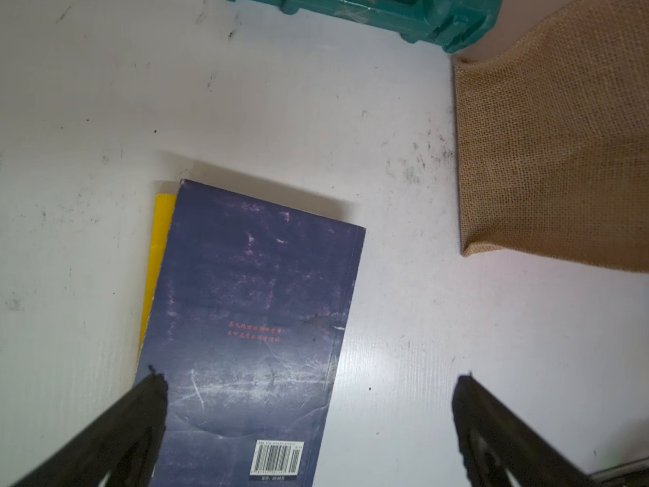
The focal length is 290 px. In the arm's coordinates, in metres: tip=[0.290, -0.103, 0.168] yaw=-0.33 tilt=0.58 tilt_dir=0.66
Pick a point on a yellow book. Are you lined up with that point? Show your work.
Yellow book: at (162, 247)
Spot straight below the gripper: (253, 302)
Gap right in the image ≈ -0.063 m
Gap up in the image ≈ 0.039 m
Image right, in the arm's axes = (cos(yaw), sin(yaw)) = (cos(-0.33), sin(-0.33)) = (0.946, -0.324)
Image up, in the arm's axes = (-sin(yaw), cos(yaw)) = (0.324, 0.946)
Move = gap right * image right + gap up * image up = -0.063 * (0.946, -0.324) + 0.039 * (0.324, 0.946) = (-0.047, 0.057) m
Goal = tip + move = (0.290, -0.103) + (-0.047, 0.057) = (0.243, -0.046) m
Length of the move = sqrt((-0.047)^2 + 0.057^2) = 0.074 m
Lined up (within 0.02 m)? 0.074 >= 0.02, so no
